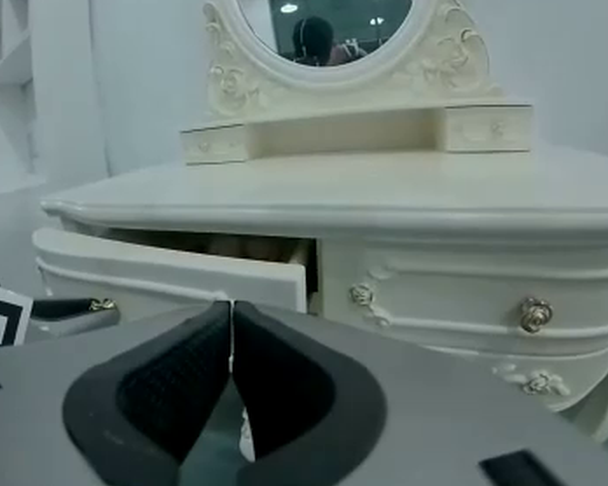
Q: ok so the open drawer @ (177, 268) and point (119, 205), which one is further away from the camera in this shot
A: point (119, 205)
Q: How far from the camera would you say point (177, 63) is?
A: around 56.4 centimetres
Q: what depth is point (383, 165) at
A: around 39.2 centimetres
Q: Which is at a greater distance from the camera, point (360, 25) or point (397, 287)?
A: point (360, 25)
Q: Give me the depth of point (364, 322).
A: around 28.9 centimetres
